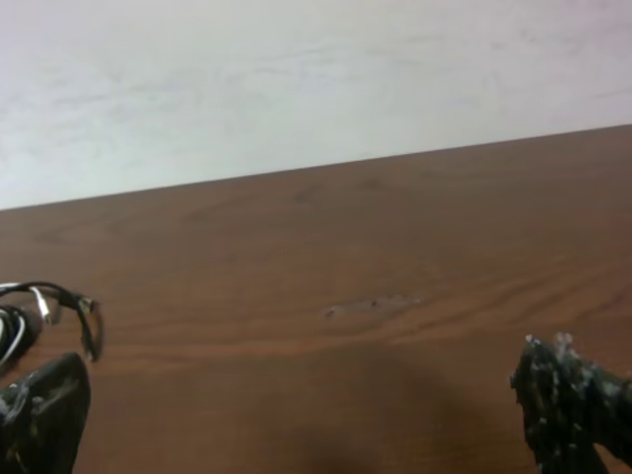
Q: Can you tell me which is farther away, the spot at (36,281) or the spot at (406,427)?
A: the spot at (36,281)
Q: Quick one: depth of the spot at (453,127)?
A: roughly 60.5 cm
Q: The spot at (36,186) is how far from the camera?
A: roughly 59.9 cm
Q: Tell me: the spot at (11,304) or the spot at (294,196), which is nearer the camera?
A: the spot at (11,304)
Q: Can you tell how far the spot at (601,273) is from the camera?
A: roughly 37.0 cm
